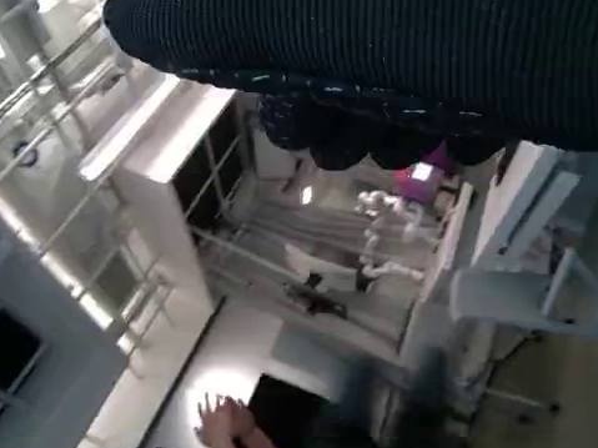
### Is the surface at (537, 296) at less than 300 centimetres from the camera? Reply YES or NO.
YES.

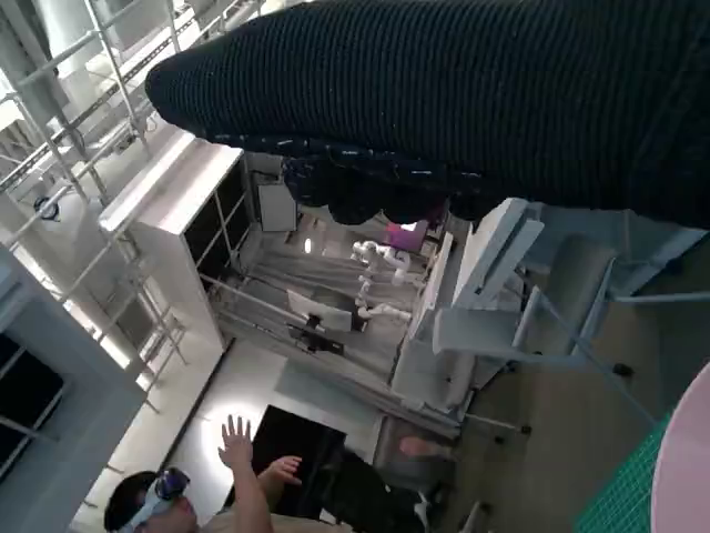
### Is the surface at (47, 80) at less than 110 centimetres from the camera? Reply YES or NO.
NO.

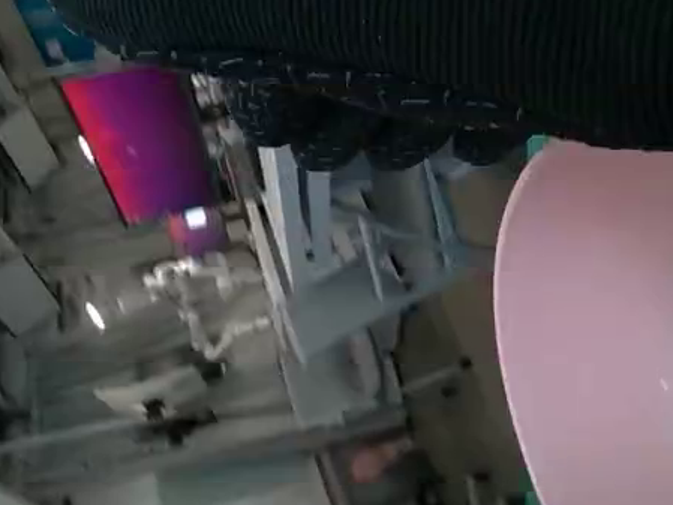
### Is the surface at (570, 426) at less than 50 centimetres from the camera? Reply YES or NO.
YES.

